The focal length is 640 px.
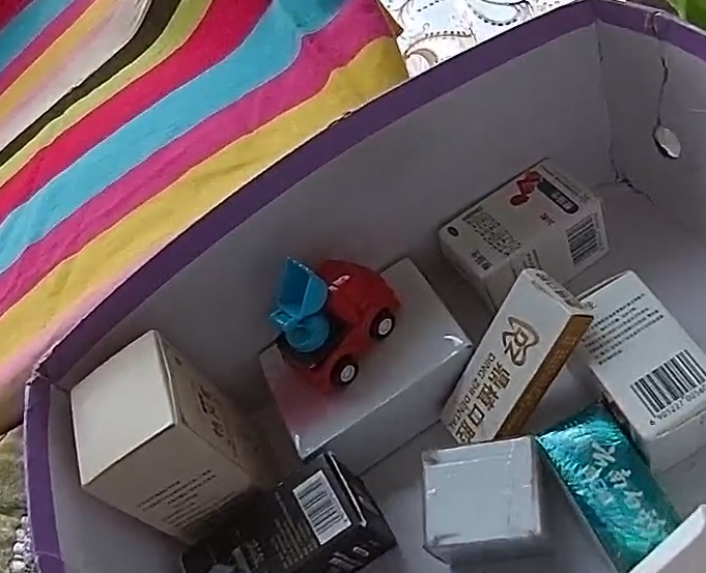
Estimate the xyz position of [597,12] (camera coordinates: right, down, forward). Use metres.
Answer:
(0.097, -0.122, 0.244)

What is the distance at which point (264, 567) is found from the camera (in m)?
0.235

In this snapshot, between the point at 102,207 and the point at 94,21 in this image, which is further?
the point at 94,21

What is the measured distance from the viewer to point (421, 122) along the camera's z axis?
26.1cm

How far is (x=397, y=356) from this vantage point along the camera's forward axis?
0.269 m

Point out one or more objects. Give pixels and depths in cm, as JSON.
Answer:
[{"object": "red toy car", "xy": [339, 326], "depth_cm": 26.8}]

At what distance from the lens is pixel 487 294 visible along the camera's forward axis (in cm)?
27.6

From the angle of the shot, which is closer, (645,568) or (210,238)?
(645,568)

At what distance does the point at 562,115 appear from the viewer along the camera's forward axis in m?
0.284

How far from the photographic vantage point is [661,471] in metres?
0.223

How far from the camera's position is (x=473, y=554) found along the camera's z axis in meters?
0.219

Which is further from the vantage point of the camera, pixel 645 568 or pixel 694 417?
pixel 694 417

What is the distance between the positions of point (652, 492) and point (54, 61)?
24.34 inches

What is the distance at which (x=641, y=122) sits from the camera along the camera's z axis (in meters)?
0.276

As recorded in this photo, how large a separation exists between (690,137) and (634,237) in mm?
65

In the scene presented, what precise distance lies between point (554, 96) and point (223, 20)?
9.16 inches

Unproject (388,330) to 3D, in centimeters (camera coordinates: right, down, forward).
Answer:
(1.5, 1.9, 27.7)

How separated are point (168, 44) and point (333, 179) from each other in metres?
0.257
